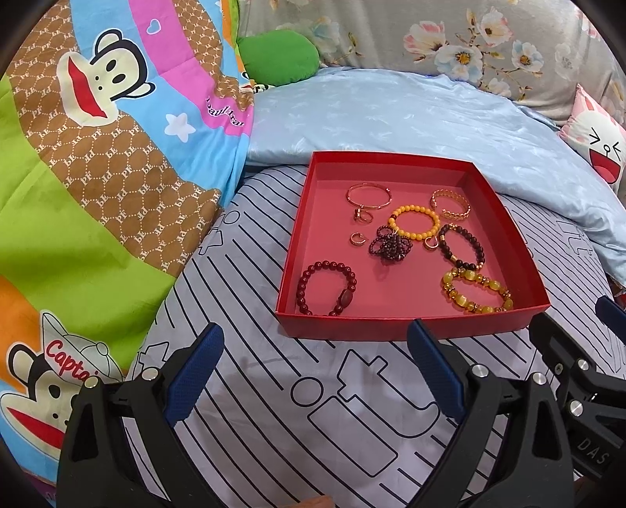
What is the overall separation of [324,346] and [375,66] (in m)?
1.089

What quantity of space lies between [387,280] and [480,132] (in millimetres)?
458

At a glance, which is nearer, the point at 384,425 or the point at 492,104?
the point at 384,425

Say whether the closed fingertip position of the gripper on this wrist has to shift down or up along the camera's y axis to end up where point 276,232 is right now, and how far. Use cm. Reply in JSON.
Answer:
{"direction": "up", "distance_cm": 6.1}

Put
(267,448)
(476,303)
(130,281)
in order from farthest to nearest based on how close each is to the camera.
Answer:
(130,281) → (476,303) → (267,448)

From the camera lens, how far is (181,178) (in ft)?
1.071

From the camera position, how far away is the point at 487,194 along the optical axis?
249mm

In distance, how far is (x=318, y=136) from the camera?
1.203 feet

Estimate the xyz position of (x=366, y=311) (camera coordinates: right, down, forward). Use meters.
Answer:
(0.048, 0.052, 0.211)

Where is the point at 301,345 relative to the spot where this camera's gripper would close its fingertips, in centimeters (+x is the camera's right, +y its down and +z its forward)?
(-1.0, 4.4, 6.6)

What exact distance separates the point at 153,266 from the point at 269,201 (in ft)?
0.602

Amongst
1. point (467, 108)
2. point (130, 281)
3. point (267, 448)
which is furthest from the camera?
point (467, 108)

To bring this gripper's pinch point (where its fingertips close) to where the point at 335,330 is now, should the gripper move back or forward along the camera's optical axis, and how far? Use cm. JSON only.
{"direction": "forward", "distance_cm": 4.6}

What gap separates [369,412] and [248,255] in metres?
0.202

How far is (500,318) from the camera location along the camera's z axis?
14.7 cm

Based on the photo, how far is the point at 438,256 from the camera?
0.792 feet

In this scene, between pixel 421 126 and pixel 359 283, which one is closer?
pixel 359 283

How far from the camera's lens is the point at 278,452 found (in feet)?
0.451

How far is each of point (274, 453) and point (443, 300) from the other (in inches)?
7.97

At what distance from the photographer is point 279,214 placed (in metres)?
0.308

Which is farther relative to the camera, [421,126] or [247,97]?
[247,97]

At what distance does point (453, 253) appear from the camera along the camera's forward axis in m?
0.241

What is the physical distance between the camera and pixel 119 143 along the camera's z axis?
22.6 centimetres

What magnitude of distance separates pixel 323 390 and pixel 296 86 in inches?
33.99

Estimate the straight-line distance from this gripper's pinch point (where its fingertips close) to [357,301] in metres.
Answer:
0.098

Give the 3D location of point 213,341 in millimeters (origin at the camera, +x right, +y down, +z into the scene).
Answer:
(-44, 39, 95)

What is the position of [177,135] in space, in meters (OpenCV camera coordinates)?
(-0.219, -0.191, 0.309)
